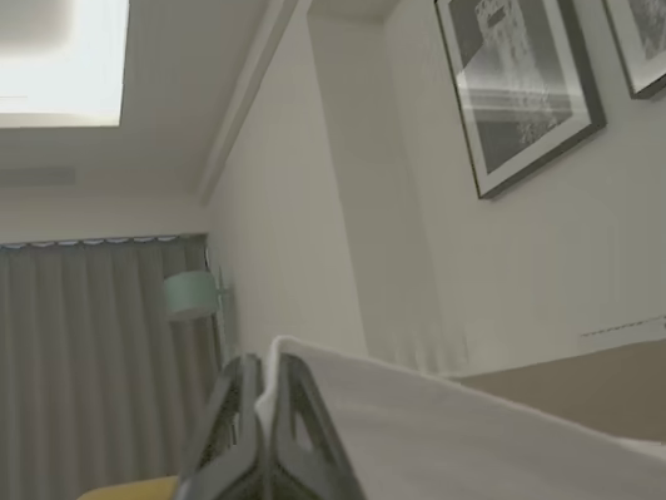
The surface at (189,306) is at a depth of 3.04 metres.
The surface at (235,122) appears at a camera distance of 2.92 metres.
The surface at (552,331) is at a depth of 1.53 metres.
